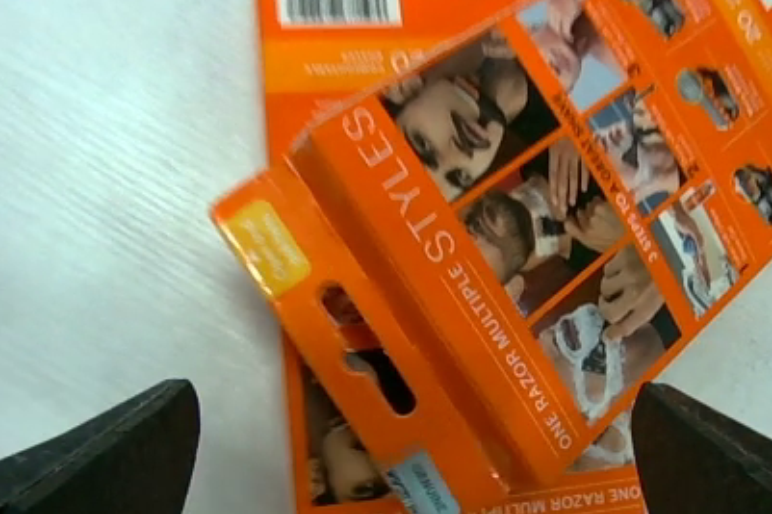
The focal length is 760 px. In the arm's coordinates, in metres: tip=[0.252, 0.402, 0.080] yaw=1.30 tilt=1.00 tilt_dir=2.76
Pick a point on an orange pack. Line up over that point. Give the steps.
Orange pack: pixel (545, 206)
Spot straight below the gripper: (379, 386)
Gap right in the image ~ 0.039 m
Gap up in the image ~ 0.044 m
Image right, in the arm's axes = (cos(yaw), sin(yaw)) = (cos(1.30), sin(1.30)) = (0.267, 0.964)
Image up, in the arm's axes = (-sin(yaw), cos(yaw)) = (-0.964, 0.267)
Move = gap right * image right + gap up * image up = 0.039 * (0.267, 0.964) + 0.044 * (-0.964, 0.267) = (-0.032, 0.049) m
Target = tip + move = (0.252, 0.402) + (-0.032, 0.049) = (0.220, 0.451) m
Distance to move = sqrt((-0.032)**2 + 0.049**2) = 0.059 m
Already lined up (within 0.02 m)? 0.059 >= 0.02, so no
